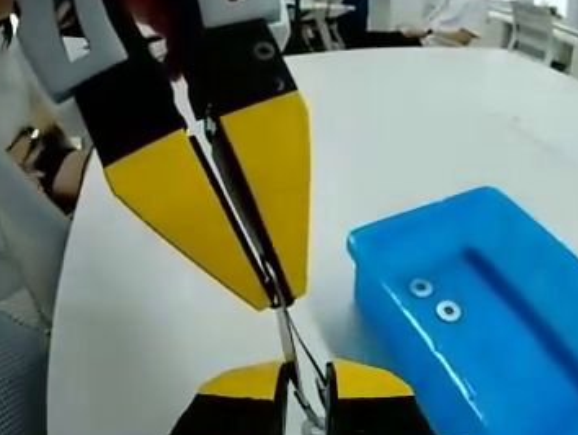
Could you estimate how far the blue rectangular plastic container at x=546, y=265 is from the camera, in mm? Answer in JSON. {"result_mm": 178}
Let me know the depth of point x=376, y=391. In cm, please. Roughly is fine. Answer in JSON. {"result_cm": 8}
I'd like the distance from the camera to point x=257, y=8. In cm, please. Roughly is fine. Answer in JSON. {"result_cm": 8}
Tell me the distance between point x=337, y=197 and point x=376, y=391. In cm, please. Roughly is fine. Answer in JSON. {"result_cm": 24}
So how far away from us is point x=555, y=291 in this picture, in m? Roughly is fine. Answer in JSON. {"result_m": 0.17}
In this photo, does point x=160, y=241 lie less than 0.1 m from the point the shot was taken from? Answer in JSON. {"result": false}
